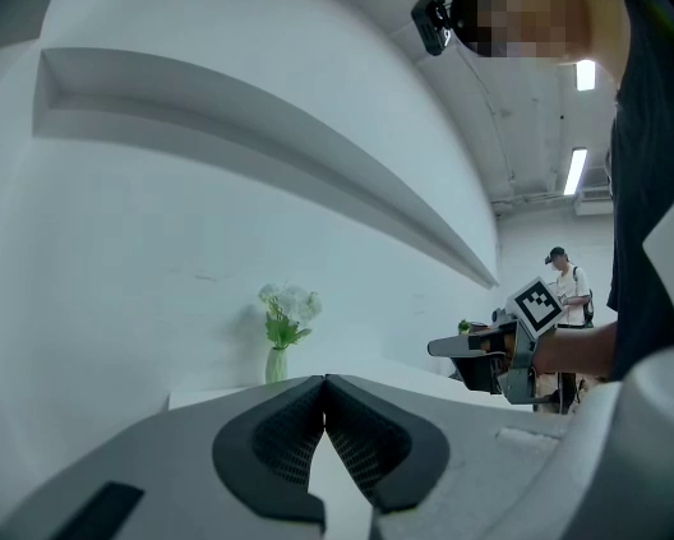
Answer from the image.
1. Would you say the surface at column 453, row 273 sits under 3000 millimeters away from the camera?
yep
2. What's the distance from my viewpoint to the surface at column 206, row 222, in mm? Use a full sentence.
Along the camera's viewing axis, the surface at column 206, row 222 is 407 millimeters out.
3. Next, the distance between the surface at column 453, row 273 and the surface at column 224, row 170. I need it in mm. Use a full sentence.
The 3D distance between the surface at column 453, row 273 and the surface at column 224, row 170 comes to 1799 millimeters.
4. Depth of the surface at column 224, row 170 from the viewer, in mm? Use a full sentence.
From where the picture was taken, the surface at column 224, row 170 is about 435 millimeters away.
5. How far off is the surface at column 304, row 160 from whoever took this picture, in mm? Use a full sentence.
The surface at column 304, row 160 lies at roughly 607 millimeters from the camera.
